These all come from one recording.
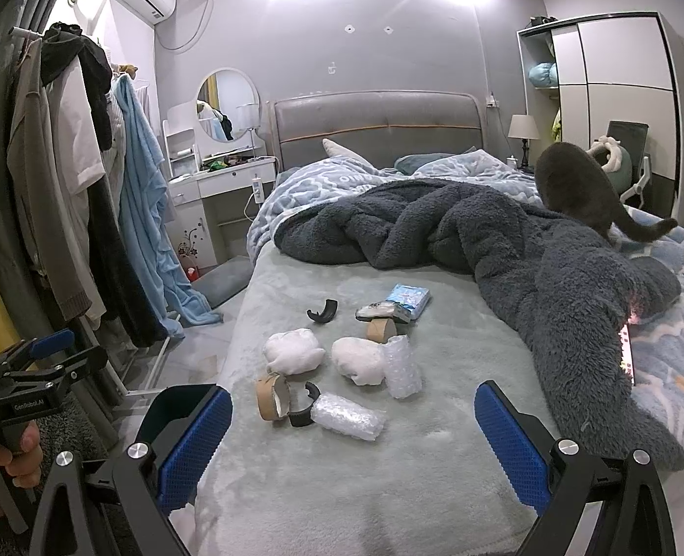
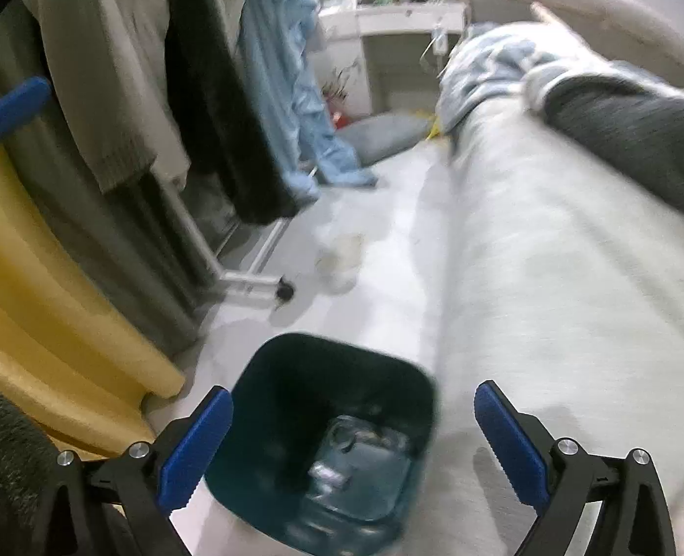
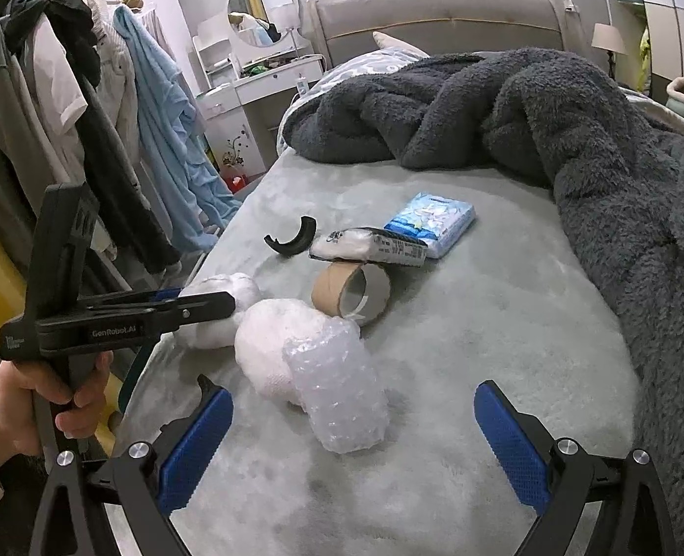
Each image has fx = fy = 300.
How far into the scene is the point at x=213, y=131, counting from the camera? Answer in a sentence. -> In camera coordinates, the point at x=213, y=131 has a depth of 59.7 inches.
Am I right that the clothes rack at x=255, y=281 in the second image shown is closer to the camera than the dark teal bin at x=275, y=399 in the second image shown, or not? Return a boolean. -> False
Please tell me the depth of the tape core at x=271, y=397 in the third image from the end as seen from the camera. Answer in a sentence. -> The tape core at x=271, y=397 in the third image from the end has a depth from the camera of 10.6 inches.
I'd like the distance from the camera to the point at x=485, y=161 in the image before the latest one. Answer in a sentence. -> The distance from the camera to the point at x=485, y=161 in the image before the latest one is 13.2 inches.
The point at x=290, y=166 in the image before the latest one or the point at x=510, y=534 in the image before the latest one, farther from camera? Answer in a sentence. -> Given the point at x=290, y=166 in the image before the latest one and the point at x=510, y=534 in the image before the latest one, the farther one from the lens is the point at x=290, y=166 in the image before the latest one.
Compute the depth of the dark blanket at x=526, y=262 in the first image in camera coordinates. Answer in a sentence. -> The distance from the camera to the dark blanket at x=526, y=262 in the first image is 16.0 inches.
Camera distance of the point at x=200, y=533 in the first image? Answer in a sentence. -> The point at x=200, y=533 in the first image is at a depth of 6.4 inches.
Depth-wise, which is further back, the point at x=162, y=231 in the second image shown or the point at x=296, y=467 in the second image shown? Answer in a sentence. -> Seen from the camera, of the point at x=162, y=231 in the second image shown and the point at x=296, y=467 in the second image shown the further one is the point at x=162, y=231 in the second image shown.
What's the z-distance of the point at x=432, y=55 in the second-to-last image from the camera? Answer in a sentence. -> Relative to the camera, the point at x=432, y=55 in the second-to-last image sits at a depth of 45.2 inches.
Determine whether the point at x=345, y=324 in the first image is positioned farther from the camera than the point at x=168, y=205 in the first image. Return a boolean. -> False
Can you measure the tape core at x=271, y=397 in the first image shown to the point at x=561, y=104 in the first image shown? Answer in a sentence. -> The estimated distance from the point at x=561, y=104 in the first image shown to the tape core at x=271, y=397 in the first image shown is 108.4 inches.
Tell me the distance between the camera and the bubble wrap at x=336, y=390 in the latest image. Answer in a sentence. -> Looking through the camera, the bubble wrap at x=336, y=390 in the latest image is about 4.7 inches away.
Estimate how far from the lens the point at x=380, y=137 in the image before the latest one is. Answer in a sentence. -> The distance from the camera to the point at x=380, y=137 in the image before the latest one is 46.4 inches.
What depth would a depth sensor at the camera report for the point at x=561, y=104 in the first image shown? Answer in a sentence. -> From the lens, the point at x=561, y=104 in the first image shown is about 64.8 inches away.
